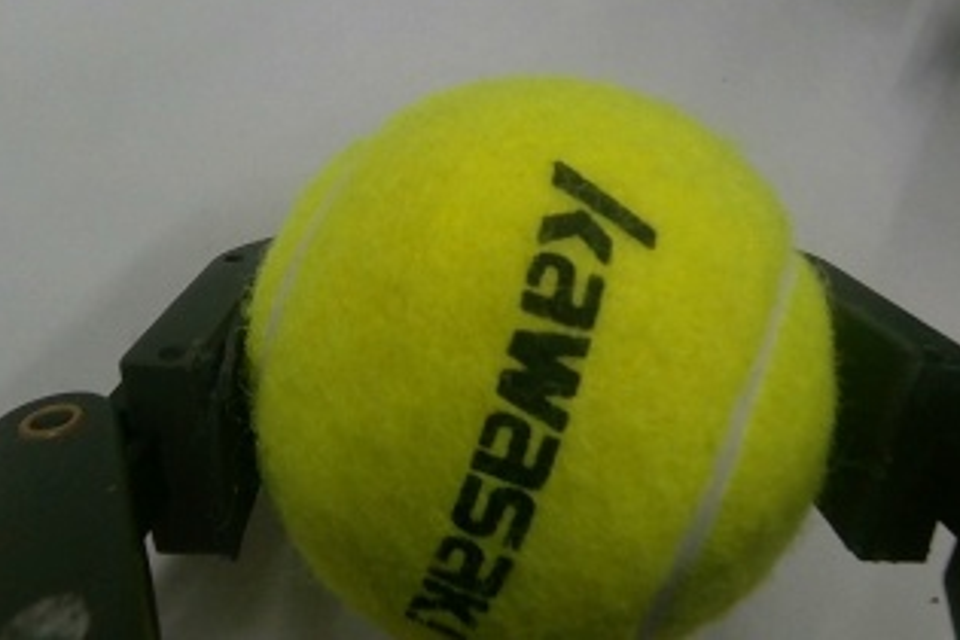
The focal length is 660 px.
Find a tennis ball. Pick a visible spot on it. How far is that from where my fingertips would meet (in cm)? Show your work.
Where the fingertips would meet: at (501, 286), depth ≈ 11.2 cm
Tennis ball: at (537, 342), depth ≈ 4.3 cm
Forward = object depth - fingertip depth = 4.3 - 11.2 = -6.9 cm
Right of the fingertips ≈ -0.4 cm
Down from the fingertips ≈ 0.2 cm
Distance = √(forward² + right² + down²) = √((-6.9)² + (-0.4)² + 0.2²) = 6.9 cm
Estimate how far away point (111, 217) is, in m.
0.12
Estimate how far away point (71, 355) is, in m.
0.10
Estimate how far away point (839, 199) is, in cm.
14.9
